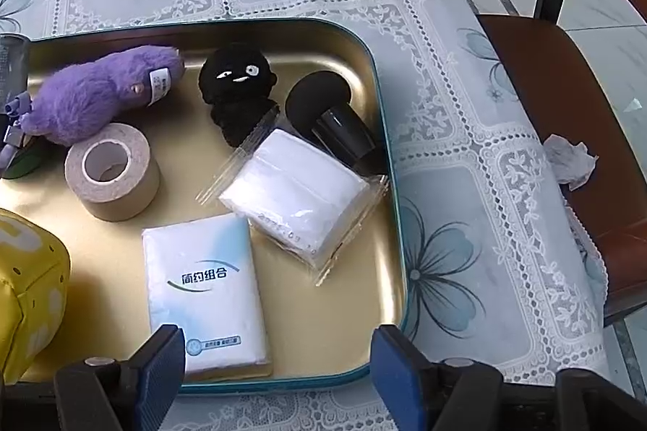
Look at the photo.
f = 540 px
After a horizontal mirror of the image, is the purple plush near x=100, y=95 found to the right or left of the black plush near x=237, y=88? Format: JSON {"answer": "right"}
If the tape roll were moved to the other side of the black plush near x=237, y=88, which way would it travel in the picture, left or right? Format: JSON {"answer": "right"}
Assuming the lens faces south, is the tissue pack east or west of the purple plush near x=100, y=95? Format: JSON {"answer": "west"}
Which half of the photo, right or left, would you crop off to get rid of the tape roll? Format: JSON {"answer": "left"}
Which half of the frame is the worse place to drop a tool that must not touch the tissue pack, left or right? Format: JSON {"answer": "left"}
